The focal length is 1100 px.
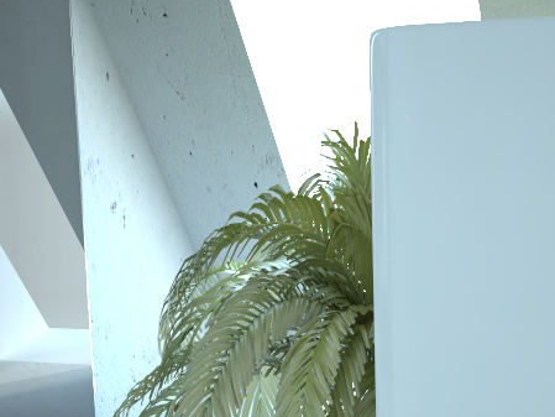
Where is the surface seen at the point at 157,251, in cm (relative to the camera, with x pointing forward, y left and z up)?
(348, 37, -14)

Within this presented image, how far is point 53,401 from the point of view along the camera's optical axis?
2942mm

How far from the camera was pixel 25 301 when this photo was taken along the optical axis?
9.32 feet

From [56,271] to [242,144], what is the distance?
697 millimetres

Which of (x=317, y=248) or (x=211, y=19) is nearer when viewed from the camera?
(x=317, y=248)

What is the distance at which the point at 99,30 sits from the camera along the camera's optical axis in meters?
3.19

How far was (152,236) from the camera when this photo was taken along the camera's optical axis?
3448mm

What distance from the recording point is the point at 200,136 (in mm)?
3349

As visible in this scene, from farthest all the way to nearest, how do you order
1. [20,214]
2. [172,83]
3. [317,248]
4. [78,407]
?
[172,83], [78,407], [20,214], [317,248]

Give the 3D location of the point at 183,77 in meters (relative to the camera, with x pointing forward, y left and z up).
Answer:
(3.22, 0.27, 0.37)

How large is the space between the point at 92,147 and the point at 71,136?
105mm

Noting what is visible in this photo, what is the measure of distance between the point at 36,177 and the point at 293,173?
834 mm

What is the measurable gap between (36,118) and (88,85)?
0.88 ft

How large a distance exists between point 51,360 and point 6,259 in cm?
33

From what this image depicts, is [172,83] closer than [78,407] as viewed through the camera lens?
No

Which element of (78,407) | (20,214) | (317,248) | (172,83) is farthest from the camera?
(172,83)

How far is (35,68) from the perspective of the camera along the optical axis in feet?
9.52

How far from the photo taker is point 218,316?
2.03m

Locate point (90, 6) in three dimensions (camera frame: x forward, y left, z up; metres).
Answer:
(3.15, 0.51, 0.55)

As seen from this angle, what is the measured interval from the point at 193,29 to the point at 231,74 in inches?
6.5

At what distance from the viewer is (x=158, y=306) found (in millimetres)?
3477

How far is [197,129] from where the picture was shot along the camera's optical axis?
333 centimetres

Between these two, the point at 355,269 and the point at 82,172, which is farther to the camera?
the point at 82,172
